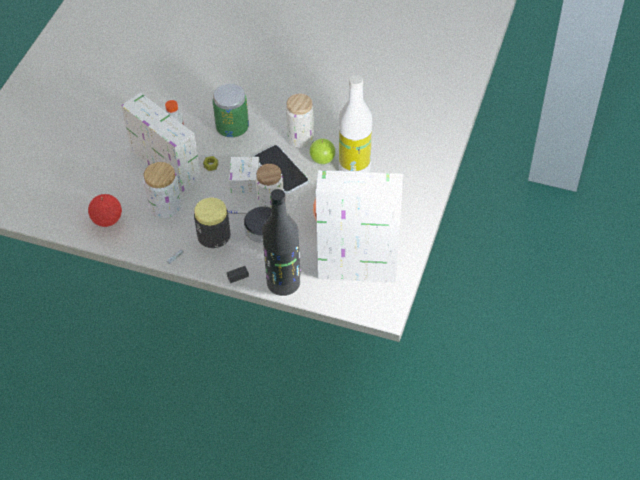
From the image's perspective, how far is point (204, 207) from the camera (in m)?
2.546

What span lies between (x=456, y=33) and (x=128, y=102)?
916 millimetres

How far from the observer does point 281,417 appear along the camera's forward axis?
334.8cm

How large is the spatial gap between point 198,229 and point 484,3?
3.594ft

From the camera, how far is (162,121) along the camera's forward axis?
2629 mm

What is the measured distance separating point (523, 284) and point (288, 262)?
55.35 inches

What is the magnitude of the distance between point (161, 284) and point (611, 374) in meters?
1.424

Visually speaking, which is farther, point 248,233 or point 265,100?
point 265,100

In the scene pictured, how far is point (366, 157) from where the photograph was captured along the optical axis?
104.71 inches

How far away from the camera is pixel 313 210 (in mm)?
2605

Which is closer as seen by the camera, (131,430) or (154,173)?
(154,173)

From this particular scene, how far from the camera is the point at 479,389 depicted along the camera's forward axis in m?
3.397

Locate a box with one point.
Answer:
(161, 139)

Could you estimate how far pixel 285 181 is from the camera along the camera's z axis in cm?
270.9

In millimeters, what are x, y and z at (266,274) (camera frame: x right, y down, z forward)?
(-117, 75, 2492)

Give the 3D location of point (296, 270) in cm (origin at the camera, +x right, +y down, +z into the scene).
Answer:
(-5.1, 6.6, 246.7)

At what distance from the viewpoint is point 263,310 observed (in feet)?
11.755

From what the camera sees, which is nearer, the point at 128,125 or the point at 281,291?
the point at 281,291
